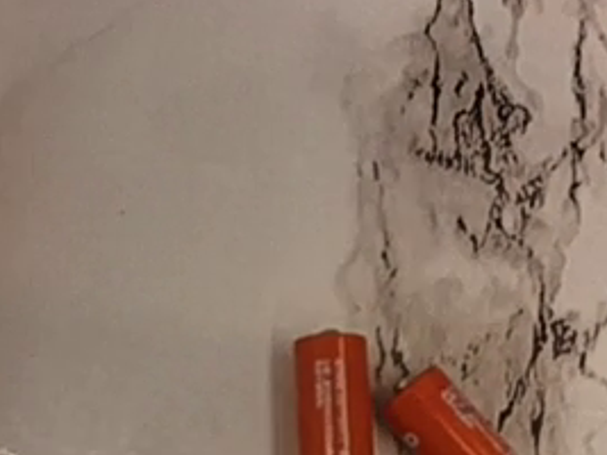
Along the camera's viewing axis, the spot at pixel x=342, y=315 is 11cm out.
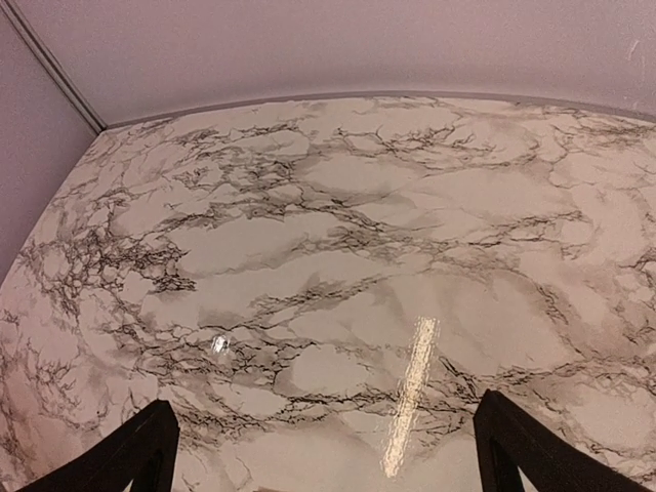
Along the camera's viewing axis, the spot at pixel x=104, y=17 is 48cm out.
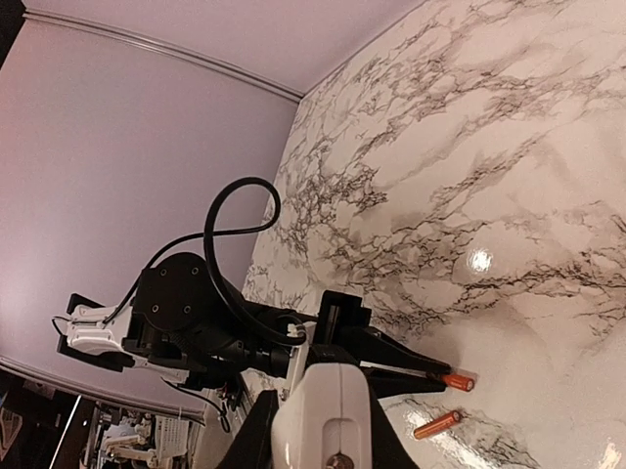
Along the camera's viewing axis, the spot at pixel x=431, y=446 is 21cm out.
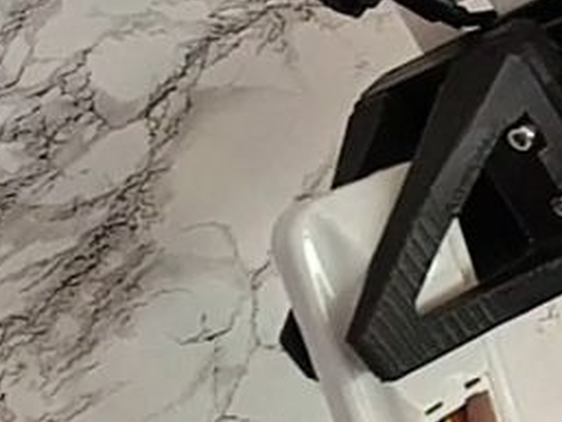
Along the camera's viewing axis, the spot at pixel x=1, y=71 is 37cm out.
